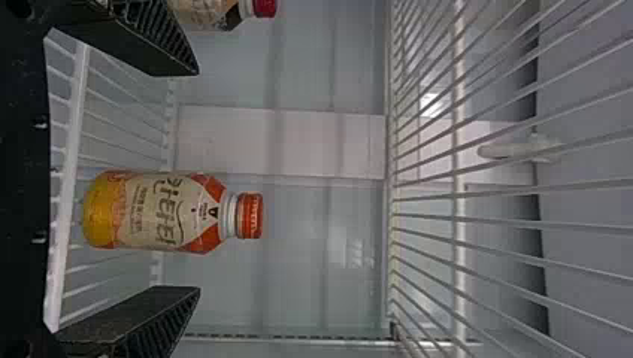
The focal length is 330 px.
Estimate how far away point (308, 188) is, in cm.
42.0
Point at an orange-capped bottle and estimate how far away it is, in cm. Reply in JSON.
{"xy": [166, 212], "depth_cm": 23.4}
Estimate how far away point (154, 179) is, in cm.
24.6
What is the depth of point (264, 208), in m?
0.41
